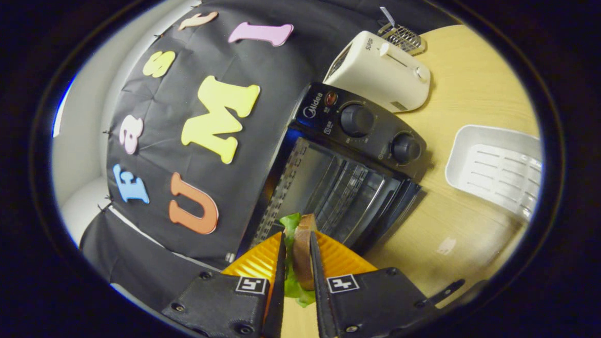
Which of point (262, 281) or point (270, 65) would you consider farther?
point (270, 65)

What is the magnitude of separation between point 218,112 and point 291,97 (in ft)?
1.000

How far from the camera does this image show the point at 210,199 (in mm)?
632

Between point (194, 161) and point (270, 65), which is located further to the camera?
point (194, 161)

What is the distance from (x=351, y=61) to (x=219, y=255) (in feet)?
3.247

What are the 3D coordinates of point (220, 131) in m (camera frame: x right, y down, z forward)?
(-0.321, -0.172, 0.594)

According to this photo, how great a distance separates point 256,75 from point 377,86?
1.595ft

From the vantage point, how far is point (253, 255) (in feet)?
0.309

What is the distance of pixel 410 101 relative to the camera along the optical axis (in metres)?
0.226

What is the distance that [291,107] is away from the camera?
551 mm

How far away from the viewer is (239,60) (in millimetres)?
509

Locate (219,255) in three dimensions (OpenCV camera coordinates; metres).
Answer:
(-0.416, 0.519, 0.675)

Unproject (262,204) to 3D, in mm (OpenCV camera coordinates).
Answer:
(-39, 42, 164)

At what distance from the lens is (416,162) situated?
0.197 meters

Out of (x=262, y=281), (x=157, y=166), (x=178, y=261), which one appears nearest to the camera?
(x=262, y=281)

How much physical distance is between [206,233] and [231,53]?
37.87 inches

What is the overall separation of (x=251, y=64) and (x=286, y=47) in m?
0.162

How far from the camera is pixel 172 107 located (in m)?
0.561

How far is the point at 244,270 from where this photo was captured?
0.244ft

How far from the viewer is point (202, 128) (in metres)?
0.592

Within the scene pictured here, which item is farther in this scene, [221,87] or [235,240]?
[235,240]

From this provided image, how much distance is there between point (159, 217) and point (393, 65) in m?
1.118

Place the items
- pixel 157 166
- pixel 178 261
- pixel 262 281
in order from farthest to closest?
1. pixel 157 166
2. pixel 178 261
3. pixel 262 281
